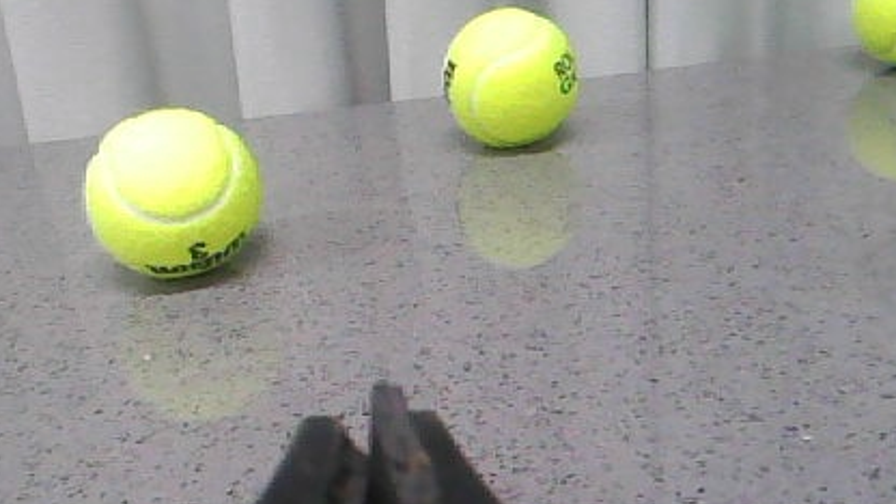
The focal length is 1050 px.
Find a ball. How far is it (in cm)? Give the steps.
Position in the image: (507, 65)
Edge pixels: (500, 10), (519, 144)
Size in the image = sqrt((519 - 500)**2 + (144 - 10)**2) = 135 px
Actual size ~ 6.9 cm
Depth = focal length * actual size / size in the image = 1050 * 6.9 / 135 = 53.7 cm
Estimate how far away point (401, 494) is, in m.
0.100
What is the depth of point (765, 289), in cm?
36.1
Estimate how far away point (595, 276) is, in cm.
39.2
